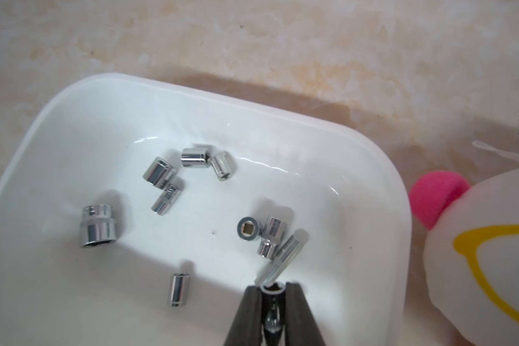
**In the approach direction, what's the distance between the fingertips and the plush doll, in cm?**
2.6 cm.

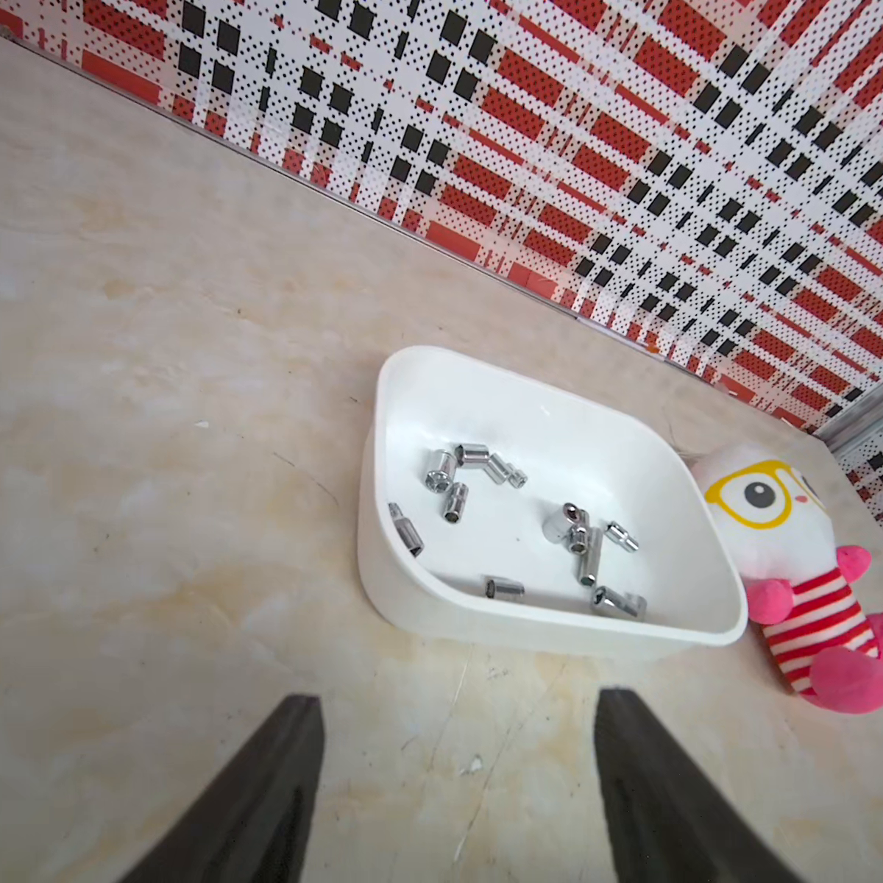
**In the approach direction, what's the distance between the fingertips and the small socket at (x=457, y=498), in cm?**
20.9 cm.

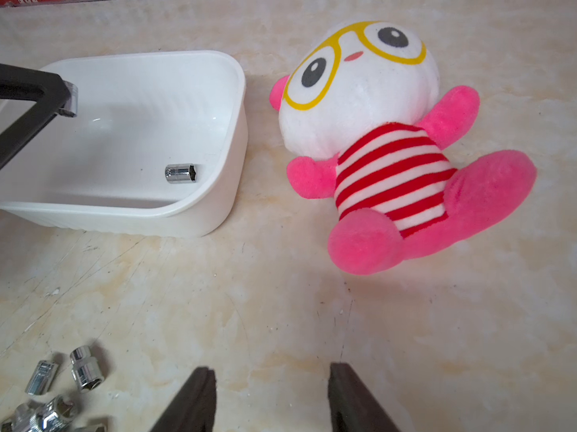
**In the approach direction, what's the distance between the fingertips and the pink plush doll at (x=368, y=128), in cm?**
12.5 cm.

